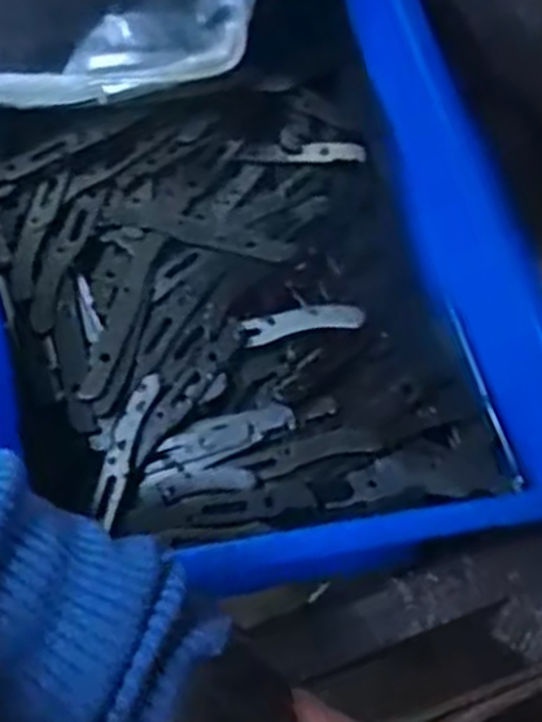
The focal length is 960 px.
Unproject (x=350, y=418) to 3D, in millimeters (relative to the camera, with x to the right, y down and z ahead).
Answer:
(46, 33, 555)

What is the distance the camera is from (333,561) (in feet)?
1.464

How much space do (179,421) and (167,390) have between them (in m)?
0.019

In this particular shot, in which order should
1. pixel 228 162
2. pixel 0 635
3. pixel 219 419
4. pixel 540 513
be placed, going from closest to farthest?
pixel 0 635 < pixel 540 513 < pixel 219 419 < pixel 228 162

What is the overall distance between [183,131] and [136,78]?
0.141ft

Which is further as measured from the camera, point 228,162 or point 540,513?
point 228,162

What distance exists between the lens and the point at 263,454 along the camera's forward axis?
54.6 cm

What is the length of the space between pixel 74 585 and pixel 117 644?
0.79 inches

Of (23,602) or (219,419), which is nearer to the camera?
(23,602)

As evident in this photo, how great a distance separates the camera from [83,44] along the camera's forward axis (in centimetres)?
57.8

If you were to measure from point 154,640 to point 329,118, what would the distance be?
1.413 ft

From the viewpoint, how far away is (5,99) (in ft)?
1.897

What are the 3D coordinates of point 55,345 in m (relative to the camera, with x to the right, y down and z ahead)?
(-0.124, -0.009, 0.547)

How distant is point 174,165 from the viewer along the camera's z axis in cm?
60.8

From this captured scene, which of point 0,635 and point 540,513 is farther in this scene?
point 540,513

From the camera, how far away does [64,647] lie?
25.0cm

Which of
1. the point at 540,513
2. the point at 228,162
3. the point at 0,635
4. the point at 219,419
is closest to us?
the point at 0,635

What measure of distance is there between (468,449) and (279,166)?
0.211 metres

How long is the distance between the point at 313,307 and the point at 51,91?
209 mm

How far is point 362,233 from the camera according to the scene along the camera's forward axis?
596 millimetres

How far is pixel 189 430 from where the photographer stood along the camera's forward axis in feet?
1.800

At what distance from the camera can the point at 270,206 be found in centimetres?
58.9

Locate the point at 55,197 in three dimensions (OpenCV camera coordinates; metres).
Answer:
(-0.133, -0.101, 0.589)
